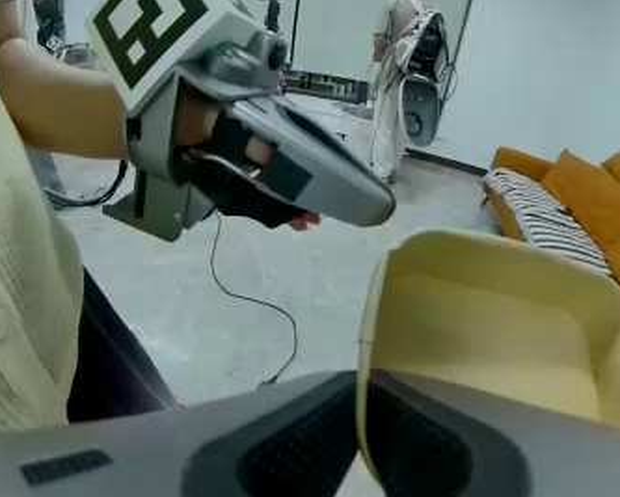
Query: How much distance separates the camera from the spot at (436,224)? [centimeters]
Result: 174.8
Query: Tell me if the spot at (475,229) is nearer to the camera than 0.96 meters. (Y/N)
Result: N
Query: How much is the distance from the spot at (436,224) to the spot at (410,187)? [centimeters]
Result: 56.6
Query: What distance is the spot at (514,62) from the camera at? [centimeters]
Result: 188.3
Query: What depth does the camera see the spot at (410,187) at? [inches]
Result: 86.2
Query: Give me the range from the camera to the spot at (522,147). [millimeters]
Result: 2239
